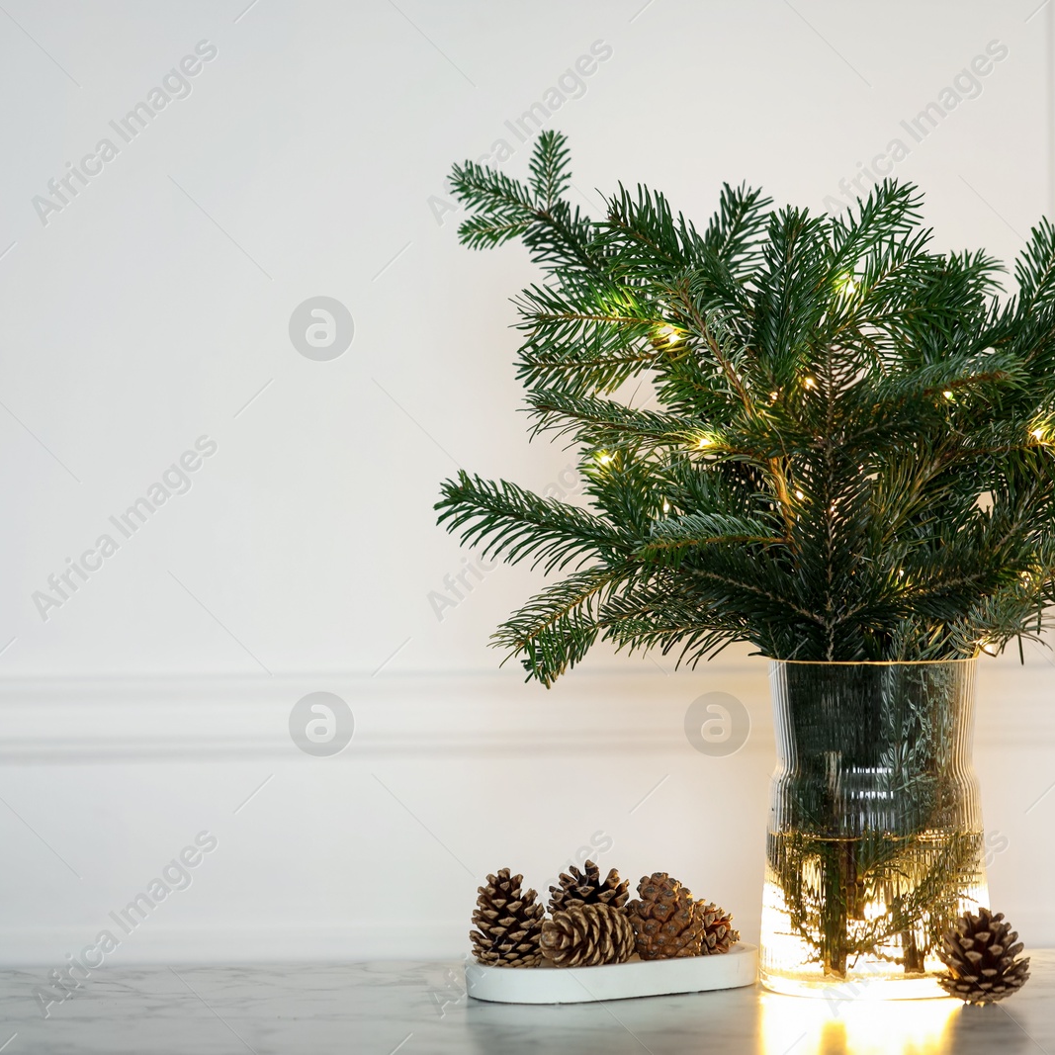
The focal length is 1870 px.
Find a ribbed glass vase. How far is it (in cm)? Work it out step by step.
Location: (870, 828)
Opposite edges: (851, 999), (886, 663)
Apparent size = √((886 - 851)² + (999 - 663)²) = 338 px
Real size ≈ 20.0 cm
Depth = focal length · real size / apparent size = 1870 · 20.0 / 338 = 110.7 cm
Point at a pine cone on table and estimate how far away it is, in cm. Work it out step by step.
Location: (587, 936)
Opposite edges: (538, 941), (635, 933)
Apparent size = √((635 - 538)² + (941 - 933)²) = 97 px
Real size ≈ 6.0 cm
Depth = focal length · real size / apparent size = 1870 · 6.0 / 97 = 115.7 cm
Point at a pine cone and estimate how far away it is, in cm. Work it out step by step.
Location: (983, 959)
Opposite edges: (981, 910), (986, 1004)
Apparent size = √((986 - 981)² + (1004 - 910)²) = 94 px
Real size ≈ 5.5 cm
Depth = focal length · real size / apparent size = 1870 · 5.5 / 94 = 109.4 cm
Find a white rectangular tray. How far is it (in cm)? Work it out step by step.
Location: (611, 980)
Opposite edges: (465, 989), (753, 970)
Apparent size = √((753 - 465)² + (989 - 970)²) = 289 px
Real size ≈ 17.8 cm
Depth = focal length · real size / apparent size = 1870 · 17.8 / 289 = 115.2 cm
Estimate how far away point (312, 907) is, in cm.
137.9
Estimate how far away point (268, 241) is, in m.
1.40
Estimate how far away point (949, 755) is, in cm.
112.3
